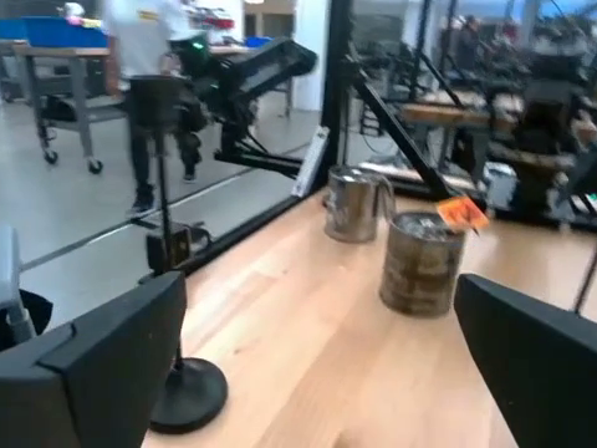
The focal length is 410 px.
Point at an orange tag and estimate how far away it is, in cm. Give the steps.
Pixel: (462, 215)
Opposite edges: (438, 212), (481, 212)
Apparent span = 481 - 438 = 43 px
Real span ≈ 4.2 cm
Distance = focal length × real span / apparent span = 410 × 4.2 / 43 = 40.0 cm
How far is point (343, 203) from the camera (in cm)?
55.0
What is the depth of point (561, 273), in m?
0.506
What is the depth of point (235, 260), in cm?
51.4
